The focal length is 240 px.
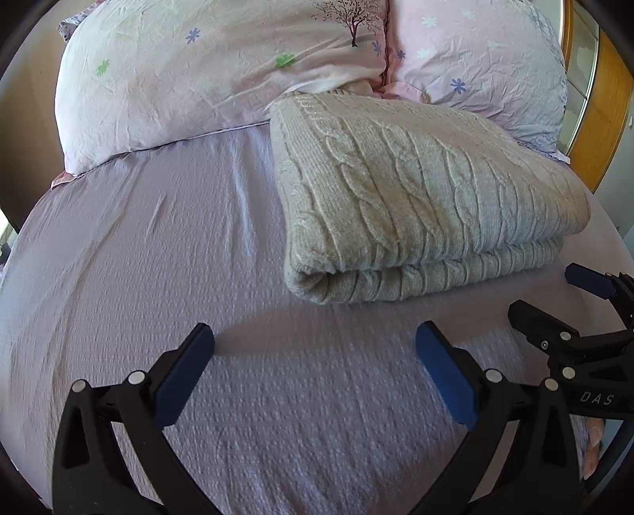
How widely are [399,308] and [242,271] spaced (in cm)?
8.4

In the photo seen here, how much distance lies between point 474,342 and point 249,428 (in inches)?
4.66

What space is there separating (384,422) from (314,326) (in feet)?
0.181

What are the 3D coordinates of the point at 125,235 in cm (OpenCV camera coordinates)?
(-14.4, -1.7, 14.3)

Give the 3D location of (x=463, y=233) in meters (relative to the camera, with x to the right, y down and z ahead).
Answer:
(0.066, -0.010, 0.094)

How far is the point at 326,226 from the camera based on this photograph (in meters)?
0.078

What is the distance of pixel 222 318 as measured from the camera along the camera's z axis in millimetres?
111

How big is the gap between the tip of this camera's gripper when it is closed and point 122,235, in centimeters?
15.7

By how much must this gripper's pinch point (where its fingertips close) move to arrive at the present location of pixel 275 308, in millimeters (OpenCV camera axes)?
(-19, -10, -16)

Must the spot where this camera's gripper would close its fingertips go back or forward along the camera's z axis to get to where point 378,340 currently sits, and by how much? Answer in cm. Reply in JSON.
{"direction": "back", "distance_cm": 2.4}

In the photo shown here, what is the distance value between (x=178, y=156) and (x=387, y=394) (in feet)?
0.853

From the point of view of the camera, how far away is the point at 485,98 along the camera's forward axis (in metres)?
0.227

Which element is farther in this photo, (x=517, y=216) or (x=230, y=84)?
(x=230, y=84)

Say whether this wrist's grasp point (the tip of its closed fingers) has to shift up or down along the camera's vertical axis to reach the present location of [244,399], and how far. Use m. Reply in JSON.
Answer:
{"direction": "down", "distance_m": 0.027}

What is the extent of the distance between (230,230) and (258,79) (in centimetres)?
18.1

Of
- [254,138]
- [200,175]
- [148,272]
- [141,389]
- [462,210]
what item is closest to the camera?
[141,389]

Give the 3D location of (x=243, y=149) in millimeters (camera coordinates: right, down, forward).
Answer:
(-66, -98, 201)

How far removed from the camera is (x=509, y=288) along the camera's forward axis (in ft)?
0.409

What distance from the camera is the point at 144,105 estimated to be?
18.1cm

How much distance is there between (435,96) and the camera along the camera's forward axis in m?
0.243

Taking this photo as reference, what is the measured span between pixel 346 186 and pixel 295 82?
20.6 cm

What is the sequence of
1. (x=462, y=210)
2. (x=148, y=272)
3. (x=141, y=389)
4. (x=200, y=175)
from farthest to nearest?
(x=200, y=175), (x=148, y=272), (x=462, y=210), (x=141, y=389)

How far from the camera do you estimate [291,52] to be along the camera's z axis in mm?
195

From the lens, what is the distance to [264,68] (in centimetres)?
19.9

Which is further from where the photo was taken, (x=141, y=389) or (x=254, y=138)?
(x=254, y=138)

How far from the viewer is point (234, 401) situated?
3.46 inches
